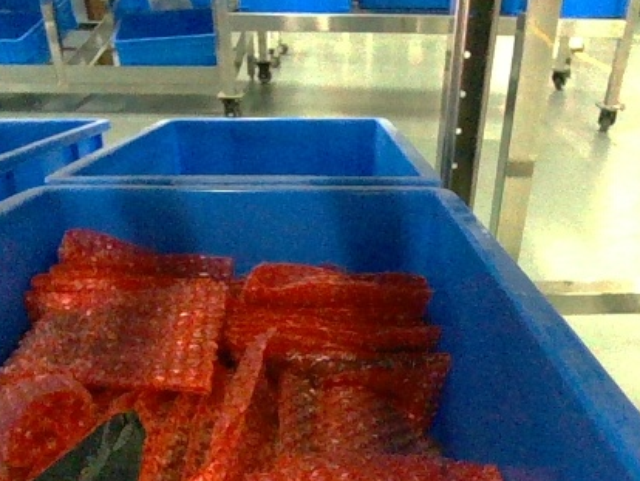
Prompt: Which one is closer up, pixel (119, 331) or the like tote @ (555, 393)?
Response: the like tote @ (555, 393)

Prompt: Nearer to camera: pixel (343, 314), or pixel (184, 429)?
Response: pixel (184, 429)

Prompt: What is the distance between the camera and pixel (274, 351)?
Response: 398 millimeters

Prompt: What is the distance between the camera and pixel (283, 435)?
Response: 327 millimeters

Prompt: camera to pixel (203, 133) distance pls
Response: 965 millimeters

